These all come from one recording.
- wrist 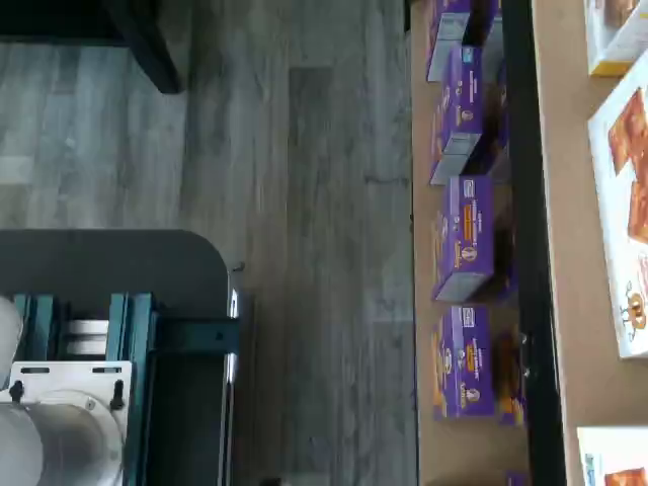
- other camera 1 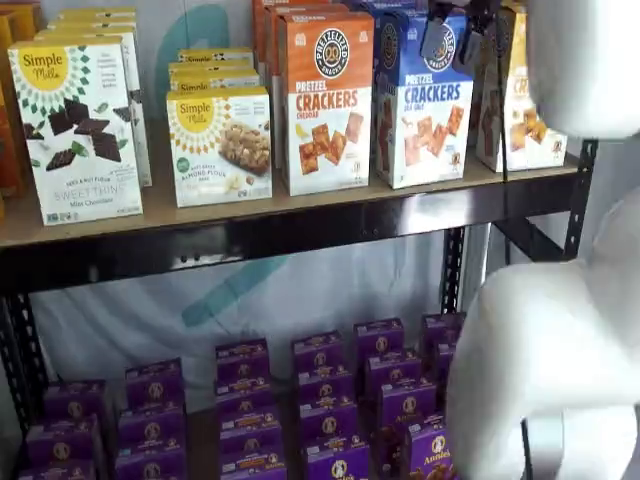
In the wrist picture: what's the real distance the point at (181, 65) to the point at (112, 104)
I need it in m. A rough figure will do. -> 0.15
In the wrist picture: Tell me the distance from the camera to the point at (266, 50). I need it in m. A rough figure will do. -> 1.18
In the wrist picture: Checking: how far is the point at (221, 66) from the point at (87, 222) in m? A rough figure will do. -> 0.38
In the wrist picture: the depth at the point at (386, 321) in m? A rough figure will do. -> 1.03
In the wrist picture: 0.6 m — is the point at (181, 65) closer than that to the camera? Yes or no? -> no
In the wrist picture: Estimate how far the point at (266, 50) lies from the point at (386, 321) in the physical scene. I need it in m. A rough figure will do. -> 0.57
